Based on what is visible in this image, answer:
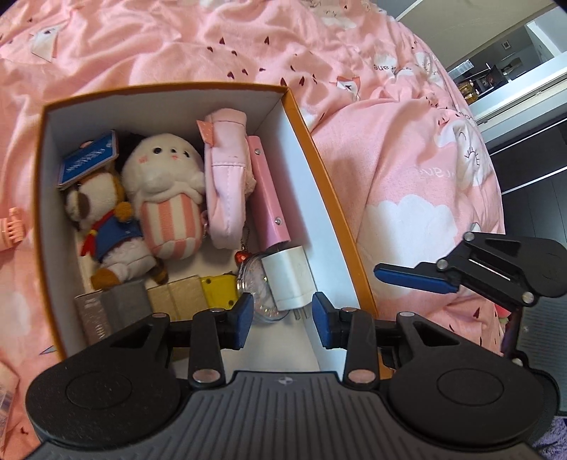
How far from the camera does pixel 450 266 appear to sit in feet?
0.46

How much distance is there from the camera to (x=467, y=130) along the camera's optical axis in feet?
1.51

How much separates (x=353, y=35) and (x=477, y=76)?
4125 mm

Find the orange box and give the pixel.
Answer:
[319,171]

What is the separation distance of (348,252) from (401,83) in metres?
0.53

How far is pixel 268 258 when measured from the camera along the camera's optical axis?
0.805 feet

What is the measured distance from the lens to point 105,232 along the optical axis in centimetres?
17.1

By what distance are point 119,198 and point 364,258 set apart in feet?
0.81

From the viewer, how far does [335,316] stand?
10.7 centimetres

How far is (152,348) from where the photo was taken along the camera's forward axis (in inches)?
2.65

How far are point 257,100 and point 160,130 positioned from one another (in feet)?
0.30

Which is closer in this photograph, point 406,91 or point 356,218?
point 356,218

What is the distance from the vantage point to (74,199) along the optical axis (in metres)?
0.16

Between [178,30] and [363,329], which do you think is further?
[178,30]

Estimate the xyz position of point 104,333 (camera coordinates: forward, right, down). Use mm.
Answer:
(148, -130, 70)

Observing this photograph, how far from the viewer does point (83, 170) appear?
0.519ft

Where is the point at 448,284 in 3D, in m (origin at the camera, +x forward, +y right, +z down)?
(0.138, 0.100, 0.029)

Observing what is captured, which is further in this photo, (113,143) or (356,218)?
(356,218)
